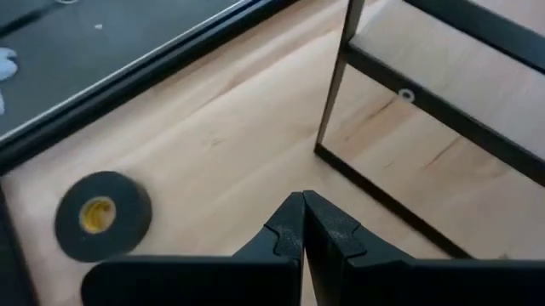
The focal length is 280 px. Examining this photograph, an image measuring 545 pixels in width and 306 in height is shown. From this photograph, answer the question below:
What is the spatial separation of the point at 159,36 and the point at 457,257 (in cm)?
36.7

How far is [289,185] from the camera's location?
0.253 metres

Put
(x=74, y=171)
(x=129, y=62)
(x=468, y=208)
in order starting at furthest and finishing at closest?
1. (x=129, y=62)
2. (x=74, y=171)
3. (x=468, y=208)

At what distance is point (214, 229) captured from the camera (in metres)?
0.244

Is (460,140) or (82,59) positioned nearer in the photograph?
(460,140)

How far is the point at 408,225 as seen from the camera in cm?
23.5

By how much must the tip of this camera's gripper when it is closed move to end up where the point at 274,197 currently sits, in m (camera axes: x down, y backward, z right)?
(0.019, -0.140, -0.010)

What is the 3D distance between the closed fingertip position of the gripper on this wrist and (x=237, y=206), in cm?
14.9

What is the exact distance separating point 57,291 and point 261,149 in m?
0.216

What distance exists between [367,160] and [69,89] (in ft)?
1.061

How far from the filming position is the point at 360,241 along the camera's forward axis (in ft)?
0.212

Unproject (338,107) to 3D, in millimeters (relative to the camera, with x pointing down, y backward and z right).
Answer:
(-48, -275, 64)

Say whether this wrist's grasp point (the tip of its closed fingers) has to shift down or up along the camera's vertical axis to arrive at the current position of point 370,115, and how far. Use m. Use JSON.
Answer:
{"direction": "up", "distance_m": 0.059}

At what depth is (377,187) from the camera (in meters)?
0.247

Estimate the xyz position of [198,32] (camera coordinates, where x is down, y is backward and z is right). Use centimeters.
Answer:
(-13.2, -29.5, -8.1)

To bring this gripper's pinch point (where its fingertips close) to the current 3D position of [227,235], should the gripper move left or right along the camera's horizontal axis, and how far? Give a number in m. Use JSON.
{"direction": "left", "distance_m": 0.051}

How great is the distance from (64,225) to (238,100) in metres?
0.193

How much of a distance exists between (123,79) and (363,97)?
0.247 m

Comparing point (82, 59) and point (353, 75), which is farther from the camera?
point (82, 59)

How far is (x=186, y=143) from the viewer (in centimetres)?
27.2

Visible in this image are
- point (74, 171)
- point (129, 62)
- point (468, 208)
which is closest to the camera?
point (468, 208)

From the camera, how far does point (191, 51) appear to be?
0.291m

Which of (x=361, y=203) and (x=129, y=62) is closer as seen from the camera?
(x=361, y=203)

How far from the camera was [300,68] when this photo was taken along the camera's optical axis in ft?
0.959

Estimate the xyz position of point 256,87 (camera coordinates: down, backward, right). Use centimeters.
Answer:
(-7.0, -28.8, -1.8)

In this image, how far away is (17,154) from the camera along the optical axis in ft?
0.889
